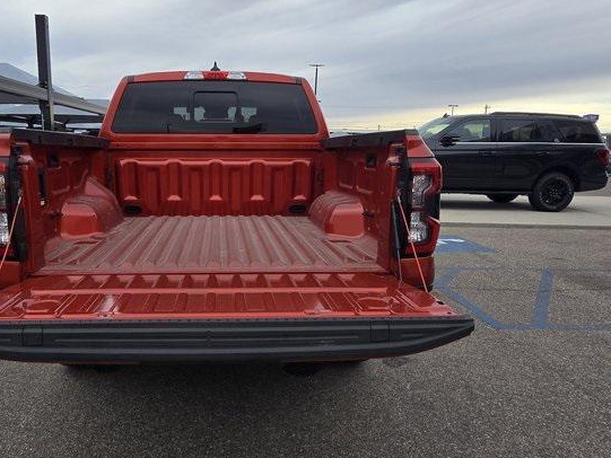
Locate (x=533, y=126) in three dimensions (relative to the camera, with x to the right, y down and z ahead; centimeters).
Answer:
(447, -203, 1074)

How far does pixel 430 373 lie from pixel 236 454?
1.45 m

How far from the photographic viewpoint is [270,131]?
164 inches

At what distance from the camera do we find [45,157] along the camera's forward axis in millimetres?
2542

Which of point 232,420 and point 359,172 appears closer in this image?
point 232,420

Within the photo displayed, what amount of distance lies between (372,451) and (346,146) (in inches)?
75.6

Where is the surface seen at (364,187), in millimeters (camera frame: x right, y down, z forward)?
(342, -250, 3137)

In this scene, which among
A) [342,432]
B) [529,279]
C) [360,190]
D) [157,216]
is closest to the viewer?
[342,432]

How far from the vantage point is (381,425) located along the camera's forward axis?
259 cm

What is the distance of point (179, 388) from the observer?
2.77 meters

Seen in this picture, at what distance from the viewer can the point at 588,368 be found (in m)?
3.44

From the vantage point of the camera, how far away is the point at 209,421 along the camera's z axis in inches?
97.9

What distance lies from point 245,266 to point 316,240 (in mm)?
726

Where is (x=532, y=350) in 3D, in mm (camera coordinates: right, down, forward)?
(1543, 843, 3668)

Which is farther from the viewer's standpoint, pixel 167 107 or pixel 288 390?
pixel 167 107

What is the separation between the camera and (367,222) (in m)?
3.06

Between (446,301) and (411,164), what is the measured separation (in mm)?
2628

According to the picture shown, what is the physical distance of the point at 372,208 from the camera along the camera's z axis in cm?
295

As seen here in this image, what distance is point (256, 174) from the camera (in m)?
4.05

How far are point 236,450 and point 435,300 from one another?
1.13 metres

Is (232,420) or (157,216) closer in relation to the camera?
(232,420)

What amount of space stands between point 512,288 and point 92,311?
14.4ft

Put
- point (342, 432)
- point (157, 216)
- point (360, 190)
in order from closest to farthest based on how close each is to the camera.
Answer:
point (342, 432)
point (360, 190)
point (157, 216)
